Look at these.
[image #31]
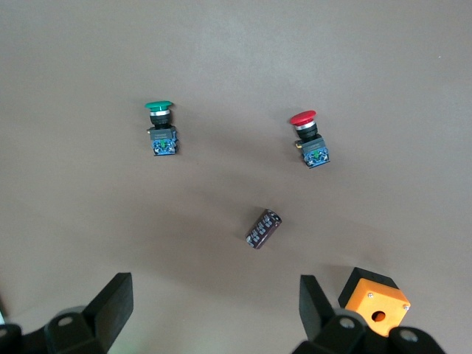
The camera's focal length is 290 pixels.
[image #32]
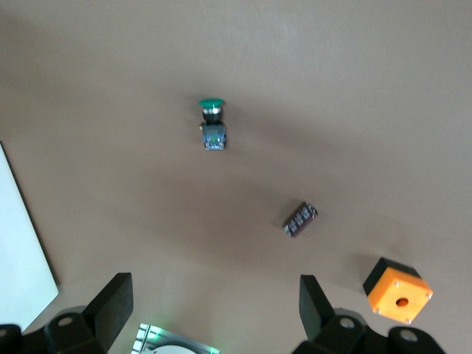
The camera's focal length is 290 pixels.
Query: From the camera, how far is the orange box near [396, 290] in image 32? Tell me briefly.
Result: It's 19.0 in away.
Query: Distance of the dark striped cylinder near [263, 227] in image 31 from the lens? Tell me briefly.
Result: About 18.0 in from the camera.
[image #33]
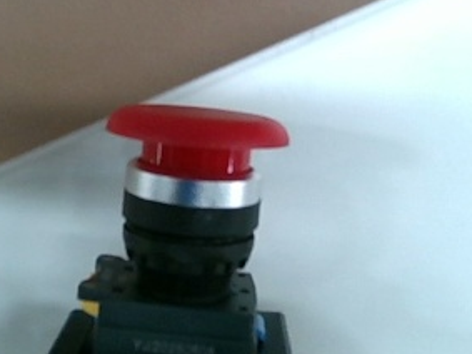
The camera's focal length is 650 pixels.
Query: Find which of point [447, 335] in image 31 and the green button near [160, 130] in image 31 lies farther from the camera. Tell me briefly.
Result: Farther: point [447, 335] in image 31
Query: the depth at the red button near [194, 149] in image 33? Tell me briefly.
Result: Approximately 5.1 in.
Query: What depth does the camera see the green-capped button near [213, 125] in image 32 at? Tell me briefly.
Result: Somewhere near 17.8 in.
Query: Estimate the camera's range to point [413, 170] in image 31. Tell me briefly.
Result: Close to 17.3 in.
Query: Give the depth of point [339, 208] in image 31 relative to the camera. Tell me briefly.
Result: 18.3 in from the camera.
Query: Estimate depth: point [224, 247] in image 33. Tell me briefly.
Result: Looks like 5.2 in.
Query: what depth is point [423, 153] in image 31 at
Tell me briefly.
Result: It's 16.9 in away.
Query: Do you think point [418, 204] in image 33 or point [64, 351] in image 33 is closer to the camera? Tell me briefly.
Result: Pretty sure it's point [64, 351] in image 33.
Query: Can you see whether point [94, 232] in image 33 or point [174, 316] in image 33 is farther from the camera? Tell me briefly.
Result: It's point [94, 232] in image 33.
